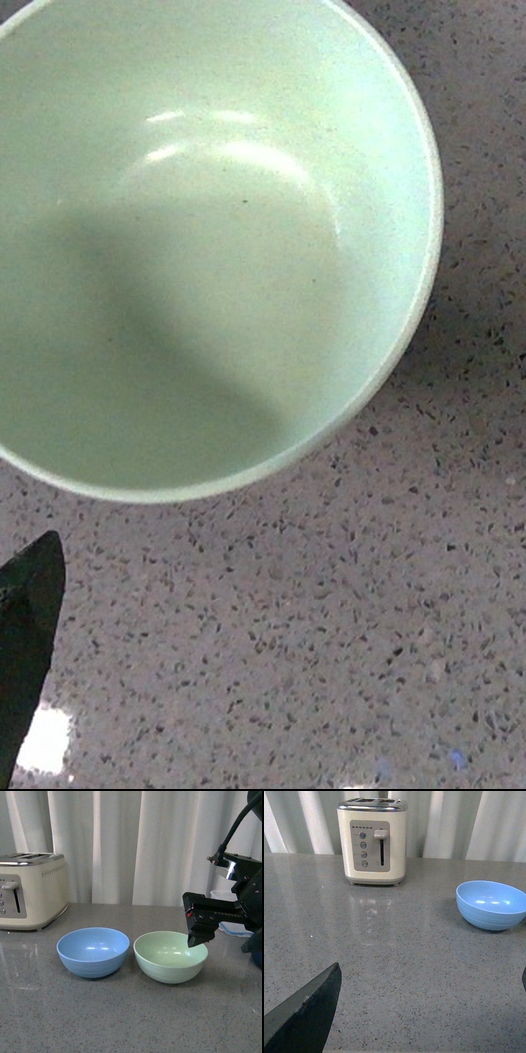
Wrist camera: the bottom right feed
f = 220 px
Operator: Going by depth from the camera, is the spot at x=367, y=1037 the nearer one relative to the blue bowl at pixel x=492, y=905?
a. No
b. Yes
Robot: b
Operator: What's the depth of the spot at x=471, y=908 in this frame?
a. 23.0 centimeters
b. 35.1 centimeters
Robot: b
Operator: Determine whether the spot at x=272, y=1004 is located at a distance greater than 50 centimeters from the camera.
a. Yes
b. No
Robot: b
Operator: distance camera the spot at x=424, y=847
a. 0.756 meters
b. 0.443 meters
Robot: a
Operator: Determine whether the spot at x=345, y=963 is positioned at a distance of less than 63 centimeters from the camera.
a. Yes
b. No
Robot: a
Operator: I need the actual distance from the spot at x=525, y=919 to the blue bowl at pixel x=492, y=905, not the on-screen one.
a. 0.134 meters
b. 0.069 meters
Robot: b
